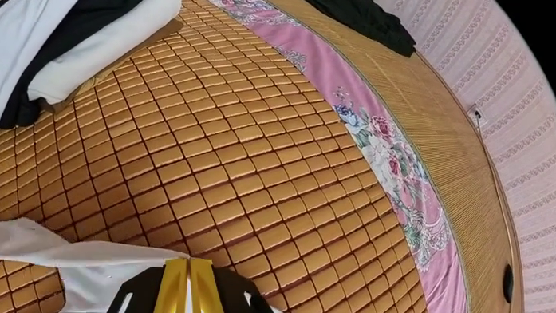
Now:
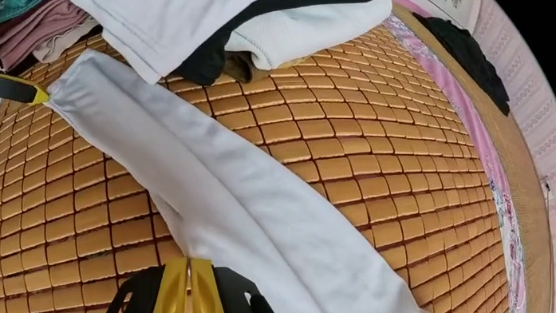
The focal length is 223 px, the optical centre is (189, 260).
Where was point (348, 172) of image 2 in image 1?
[116, 161]
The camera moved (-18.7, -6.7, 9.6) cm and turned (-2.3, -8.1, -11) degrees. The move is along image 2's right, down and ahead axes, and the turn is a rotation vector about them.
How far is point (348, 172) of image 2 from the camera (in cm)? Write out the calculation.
In image 1: (116, 161)
Lens distortion: too large to triangulate
Estimated depth ≈ 17.7 cm
